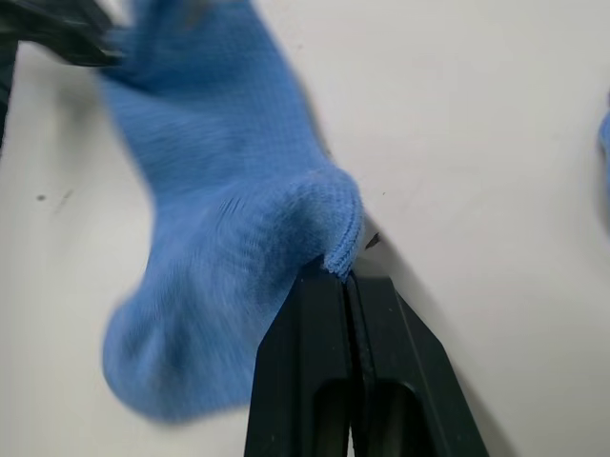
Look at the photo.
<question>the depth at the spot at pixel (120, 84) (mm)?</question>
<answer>162 mm</answer>
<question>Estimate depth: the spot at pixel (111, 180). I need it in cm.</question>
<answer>17 cm</answer>
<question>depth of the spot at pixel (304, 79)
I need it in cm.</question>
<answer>17 cm</answer>
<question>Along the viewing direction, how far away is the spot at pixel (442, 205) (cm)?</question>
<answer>12 cm</answer>
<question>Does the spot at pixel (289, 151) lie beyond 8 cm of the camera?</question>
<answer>Yes</answer>
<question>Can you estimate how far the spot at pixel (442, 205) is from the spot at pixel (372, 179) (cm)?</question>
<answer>3 cm</answer>
